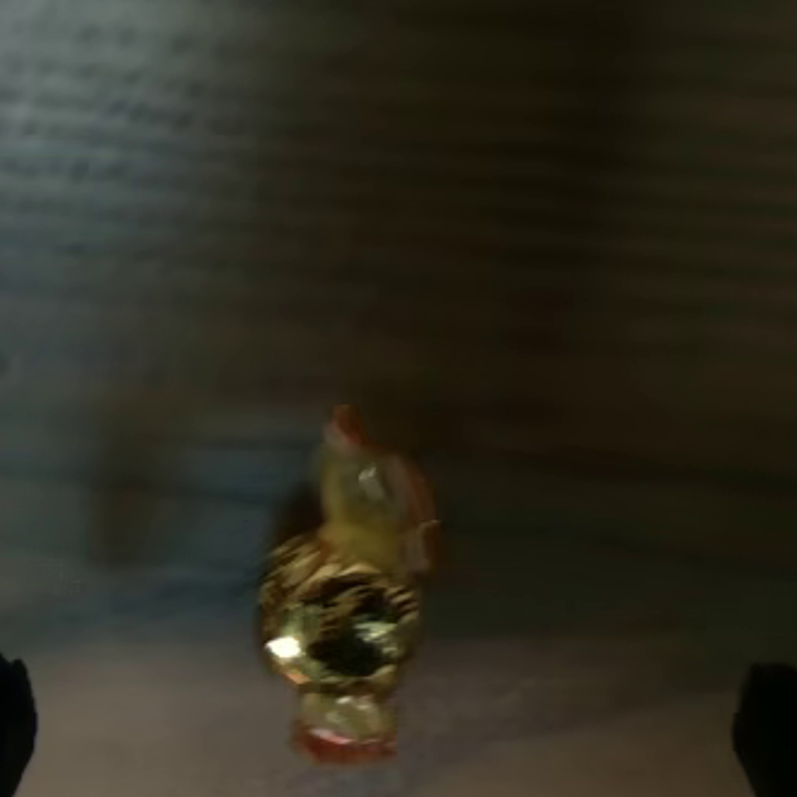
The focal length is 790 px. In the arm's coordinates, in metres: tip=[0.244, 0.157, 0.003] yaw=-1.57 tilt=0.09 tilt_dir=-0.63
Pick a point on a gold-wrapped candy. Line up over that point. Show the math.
Gold-wrapped candy: at (345, 612)
Going straight down, the gripper lands at: (394, 644)
Offset right in the picture ≈ -0.006 m
Offset up in the picture ≈ 0.004 m
Picture right, in the arm's axes = (cos(yaw), sin(yaw)) = (cos(-1.57), sin(-1.57)) = (0.001, -1.000)
Picture up, in the arm's axes = (-sin(yaw), cos(yaw)) = (1.000, 0.001)
Move = offset right × picture right + offset up × picture up = -0.006 × (0.001, -1.000) + 0.004 × (1.000, 0.001) = (0.004, 0.006) m
New position = tip + move = (0.244, 0.157) + (0.004, 0.006) = (0.248, 0.163) m
Distance to move = √(0.004² + 0.006²) = 0.007 m
Lined up already (within 0.02 m)? 0.007 < 0.02, so yes
